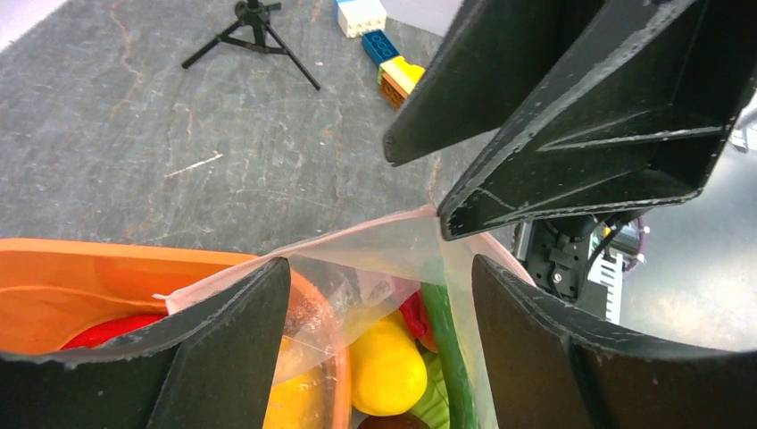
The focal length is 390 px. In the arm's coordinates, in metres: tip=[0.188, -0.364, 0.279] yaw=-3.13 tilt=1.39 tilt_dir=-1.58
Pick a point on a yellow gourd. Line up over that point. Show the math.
Yellow gourd: at (387, 365)
Going straight down, the gripper lands at: (365, 324)
Offset right in the image ≈ 0.014 m
Offset up in the image ≈ -0.023 m
Image right, in the arm's axes = (cos(yaw), sin(yaw)) = (cos(-3.13), sin(-3.13)) = (-1.000, -0.012)
Image up, in the arm's axes = (-sin(yaw), cos(yaw)) = (0.012, -1.000)
Move = offset right × image right + offset up × image up = 0.014 × (-1.000, -0.012) + (-0.023) × (0.012, -1.000) = (-0.014, 0.023) m
New position = tip + move = (0.188, -0.364) + (-0.014, 0.023) = (0.174, -0.341) m
Distance to move = √((-0.014)² + 0.023²) = 0.027 m
Lined up before the move (within 0.02 m)? 0.027 ≥ 0.02, so no
